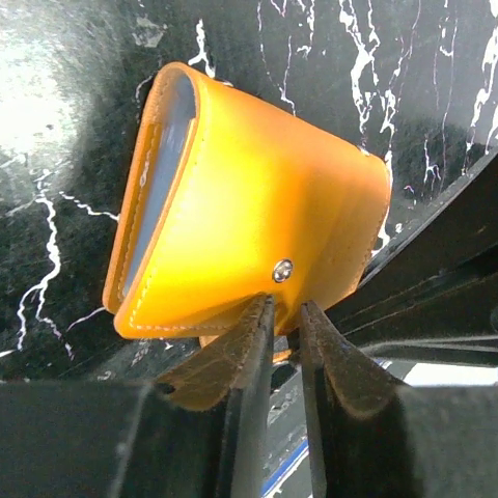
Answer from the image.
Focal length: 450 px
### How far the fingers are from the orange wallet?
41 mm.

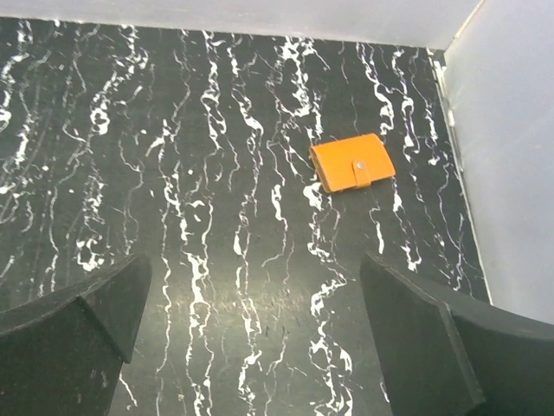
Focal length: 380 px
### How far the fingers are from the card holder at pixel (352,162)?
413 mm.

